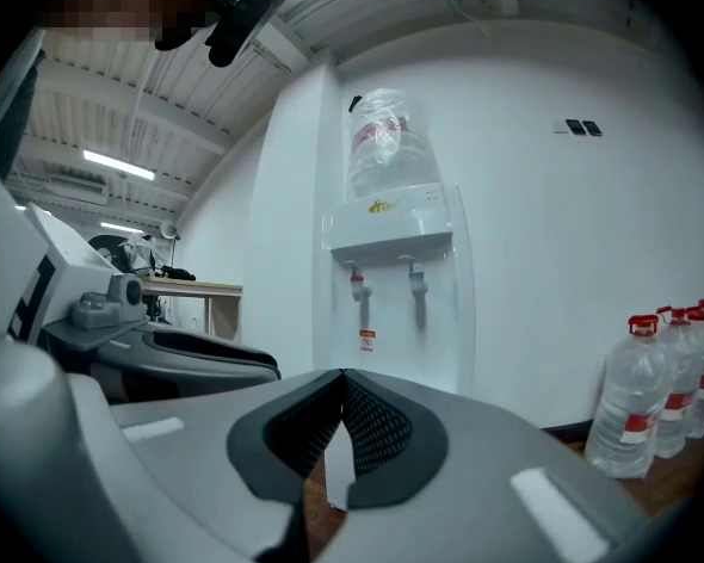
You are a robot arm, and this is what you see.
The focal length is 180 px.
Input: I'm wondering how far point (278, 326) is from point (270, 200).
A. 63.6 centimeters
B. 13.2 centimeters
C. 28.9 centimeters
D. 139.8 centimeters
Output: A.
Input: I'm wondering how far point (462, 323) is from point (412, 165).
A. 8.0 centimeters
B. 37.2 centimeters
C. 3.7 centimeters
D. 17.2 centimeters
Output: B.
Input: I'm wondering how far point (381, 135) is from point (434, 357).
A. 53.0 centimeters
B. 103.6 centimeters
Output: A.
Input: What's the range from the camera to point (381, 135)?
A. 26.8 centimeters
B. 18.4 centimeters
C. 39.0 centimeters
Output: C.
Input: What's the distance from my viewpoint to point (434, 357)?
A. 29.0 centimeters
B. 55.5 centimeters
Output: A.
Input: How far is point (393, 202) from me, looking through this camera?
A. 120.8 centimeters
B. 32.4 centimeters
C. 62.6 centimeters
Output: B.
